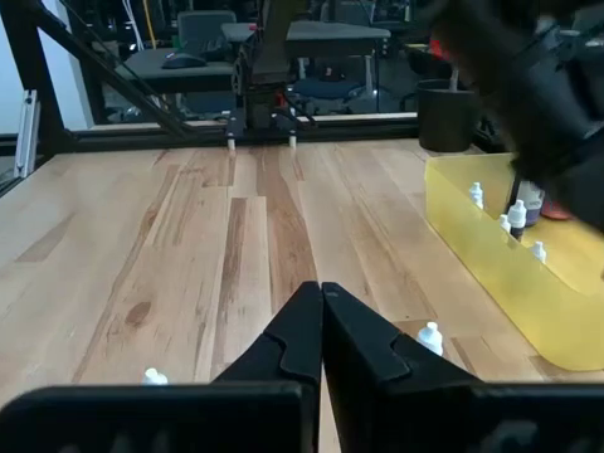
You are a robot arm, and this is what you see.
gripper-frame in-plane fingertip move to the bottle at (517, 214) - 22.1 cm to the right, then 7.2 cm down
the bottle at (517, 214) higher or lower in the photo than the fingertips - higher
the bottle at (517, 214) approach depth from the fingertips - 28.5 cm
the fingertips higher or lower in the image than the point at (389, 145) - lower
